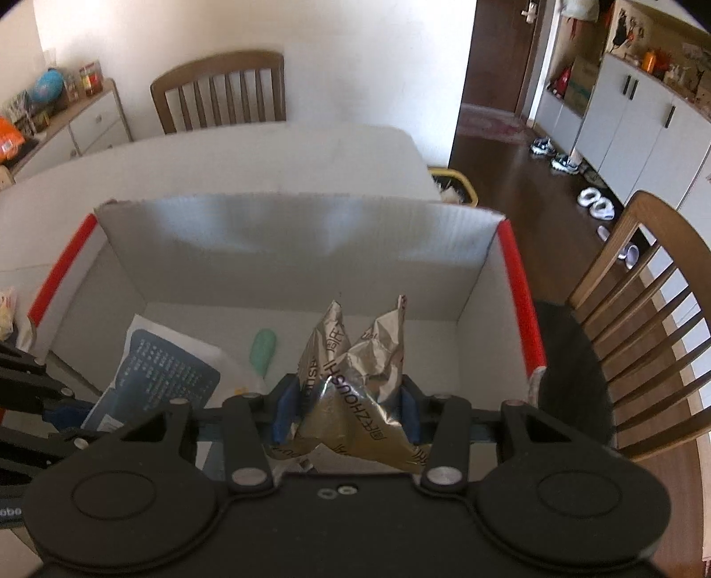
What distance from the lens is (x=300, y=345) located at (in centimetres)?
24.5

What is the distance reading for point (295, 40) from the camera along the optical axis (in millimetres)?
817

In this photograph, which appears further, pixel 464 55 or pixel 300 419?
pixel 464 55

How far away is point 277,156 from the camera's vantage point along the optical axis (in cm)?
40.9

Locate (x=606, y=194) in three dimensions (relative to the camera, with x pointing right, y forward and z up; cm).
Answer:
(170.4, 158.8, 72.0)

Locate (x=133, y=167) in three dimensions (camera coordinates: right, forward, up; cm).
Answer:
(-34.4, 42.1, 21.9)

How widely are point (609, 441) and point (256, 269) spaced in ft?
2.292

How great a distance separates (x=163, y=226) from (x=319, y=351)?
0.483 feet

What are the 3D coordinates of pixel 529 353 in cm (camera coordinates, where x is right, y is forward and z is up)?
(7.9, 12.7, -2.1)

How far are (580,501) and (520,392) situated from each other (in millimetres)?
97

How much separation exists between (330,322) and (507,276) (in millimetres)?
94

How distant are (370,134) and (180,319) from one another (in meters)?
0.369

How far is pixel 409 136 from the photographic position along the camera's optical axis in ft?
1.455

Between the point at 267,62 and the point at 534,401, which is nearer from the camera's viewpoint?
the point at 534,401

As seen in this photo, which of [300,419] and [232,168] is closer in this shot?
[300,419]

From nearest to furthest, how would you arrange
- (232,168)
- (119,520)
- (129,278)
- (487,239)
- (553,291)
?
(119,520), (487,239), (129,278), (232,168), (553,291)

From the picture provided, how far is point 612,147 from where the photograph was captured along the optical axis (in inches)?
53.91

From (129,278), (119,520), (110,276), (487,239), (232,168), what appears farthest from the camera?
(232,168)

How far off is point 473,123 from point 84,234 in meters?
2.650

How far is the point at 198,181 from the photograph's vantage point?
0.381 meters

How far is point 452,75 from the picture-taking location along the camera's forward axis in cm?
89.9

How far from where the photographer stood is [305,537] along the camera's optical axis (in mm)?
41

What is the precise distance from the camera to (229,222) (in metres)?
0.193
